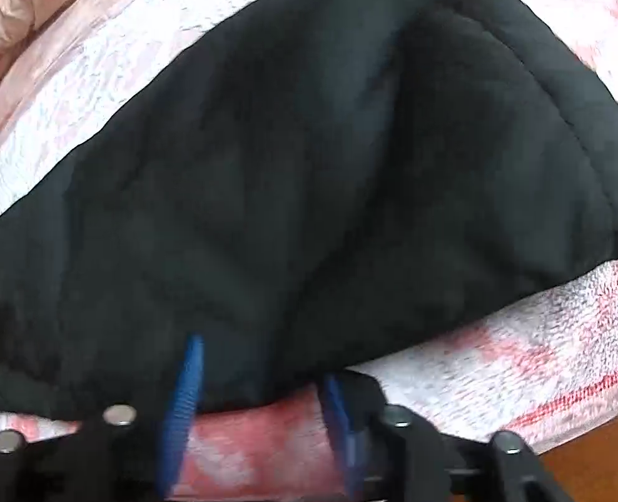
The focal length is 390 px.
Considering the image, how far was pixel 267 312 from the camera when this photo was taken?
5.30 inches

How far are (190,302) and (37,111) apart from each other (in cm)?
50.3

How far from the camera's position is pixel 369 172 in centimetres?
12.5

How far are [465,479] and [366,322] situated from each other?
58 millimetres

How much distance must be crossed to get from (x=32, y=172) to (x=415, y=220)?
429mm

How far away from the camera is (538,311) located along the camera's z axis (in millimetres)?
106

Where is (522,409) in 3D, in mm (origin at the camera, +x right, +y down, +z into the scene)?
(68, 48, 99)

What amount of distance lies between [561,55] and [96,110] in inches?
14.23

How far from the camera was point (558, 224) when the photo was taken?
0.313ft

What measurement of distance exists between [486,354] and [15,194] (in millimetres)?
497

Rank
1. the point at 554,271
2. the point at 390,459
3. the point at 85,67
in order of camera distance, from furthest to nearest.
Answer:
the point at 85,67
the point at 554,271
the point at 390,459

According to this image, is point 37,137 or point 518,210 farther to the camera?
point 37,137

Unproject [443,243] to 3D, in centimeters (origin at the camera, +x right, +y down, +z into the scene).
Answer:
(4.0, -0.2, 10.8)

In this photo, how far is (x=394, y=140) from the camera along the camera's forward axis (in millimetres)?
125

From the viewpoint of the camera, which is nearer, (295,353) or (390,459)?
(390,459)

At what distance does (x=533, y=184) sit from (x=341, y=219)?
6.4 centimetres

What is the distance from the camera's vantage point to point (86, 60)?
387mm

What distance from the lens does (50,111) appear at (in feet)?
1.290

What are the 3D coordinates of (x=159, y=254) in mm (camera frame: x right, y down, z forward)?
(-65, 2, 158)

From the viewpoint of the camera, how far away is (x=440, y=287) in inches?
4.24

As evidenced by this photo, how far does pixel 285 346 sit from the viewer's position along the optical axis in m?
0.130

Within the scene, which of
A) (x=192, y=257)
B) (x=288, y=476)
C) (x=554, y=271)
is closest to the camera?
(x=554, y=271)

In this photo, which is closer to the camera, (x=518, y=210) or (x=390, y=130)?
(x=518, y=210)
